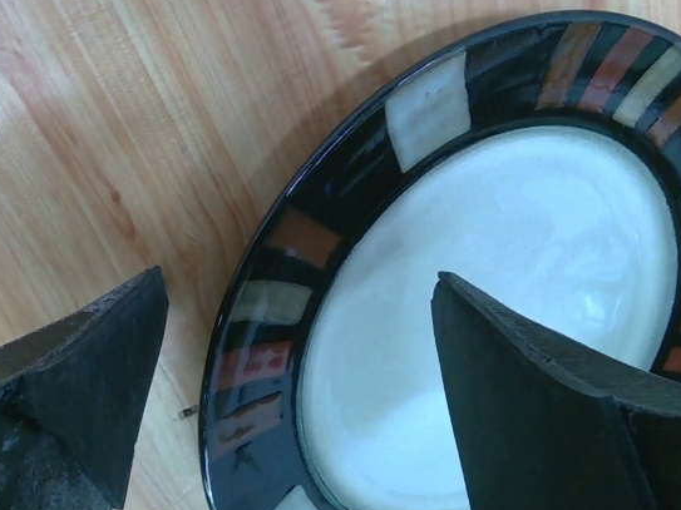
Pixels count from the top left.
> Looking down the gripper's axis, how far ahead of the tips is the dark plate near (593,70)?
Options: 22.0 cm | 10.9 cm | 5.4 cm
5.4 cm
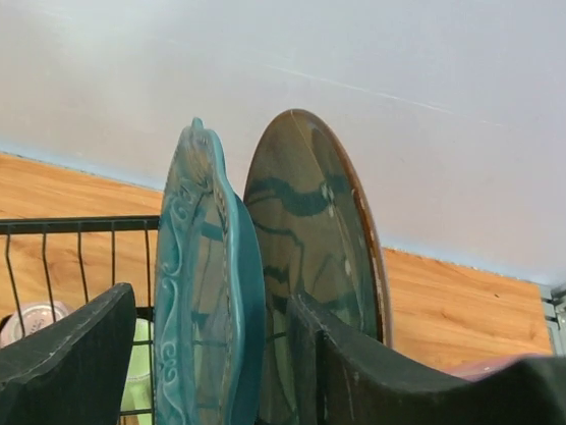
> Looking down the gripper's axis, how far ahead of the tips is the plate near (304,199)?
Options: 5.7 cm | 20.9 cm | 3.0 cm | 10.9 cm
5.7 cm
